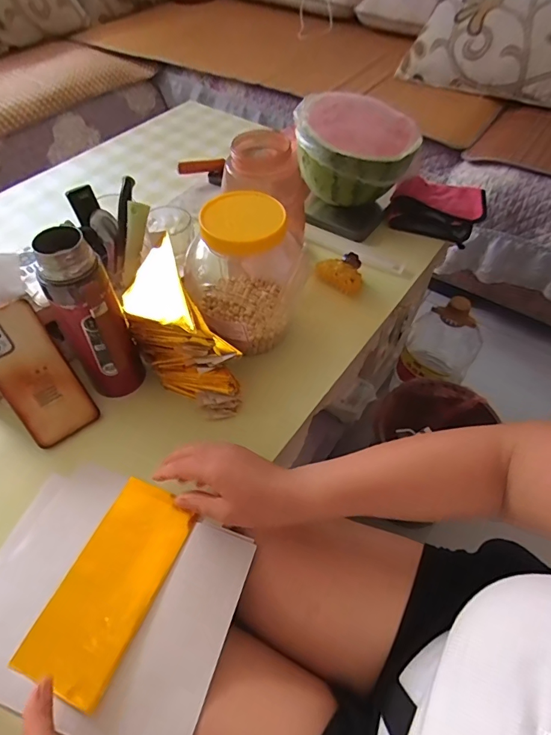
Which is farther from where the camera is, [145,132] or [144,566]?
[145,132]

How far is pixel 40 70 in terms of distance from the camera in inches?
54.30

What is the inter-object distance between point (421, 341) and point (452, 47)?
0.851 m

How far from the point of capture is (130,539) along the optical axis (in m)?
0.446

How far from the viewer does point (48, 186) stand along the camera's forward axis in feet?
2.870

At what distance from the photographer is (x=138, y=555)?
1.433 ft

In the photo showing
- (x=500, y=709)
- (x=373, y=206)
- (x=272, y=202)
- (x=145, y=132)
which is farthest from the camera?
(x=145, y=132)

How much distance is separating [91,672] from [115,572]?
81 millimetres

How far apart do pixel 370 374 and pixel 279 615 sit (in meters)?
0.660

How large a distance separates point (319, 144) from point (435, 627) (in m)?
0.645

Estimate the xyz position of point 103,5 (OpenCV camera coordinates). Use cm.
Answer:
(-65.7, -138.0, 165.0)

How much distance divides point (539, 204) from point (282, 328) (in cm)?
80.8

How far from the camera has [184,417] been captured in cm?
55.3

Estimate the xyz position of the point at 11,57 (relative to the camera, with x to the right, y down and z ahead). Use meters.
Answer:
(-0.880, -1.034, 1.443)

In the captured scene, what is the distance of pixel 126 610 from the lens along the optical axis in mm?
405

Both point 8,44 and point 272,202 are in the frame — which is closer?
point 272,202

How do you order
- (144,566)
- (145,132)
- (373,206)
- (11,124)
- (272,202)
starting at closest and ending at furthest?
(144,566), (272,202), (373,206), (145,132), (11,124)

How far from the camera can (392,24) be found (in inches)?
63.22

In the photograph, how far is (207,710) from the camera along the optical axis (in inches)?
14.74

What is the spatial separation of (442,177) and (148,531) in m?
1.116

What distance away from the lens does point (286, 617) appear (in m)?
0.429

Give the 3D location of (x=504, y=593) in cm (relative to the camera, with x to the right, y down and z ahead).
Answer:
(16.7, 16.5, 31.7)

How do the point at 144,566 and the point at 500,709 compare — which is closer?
the point at 500,709
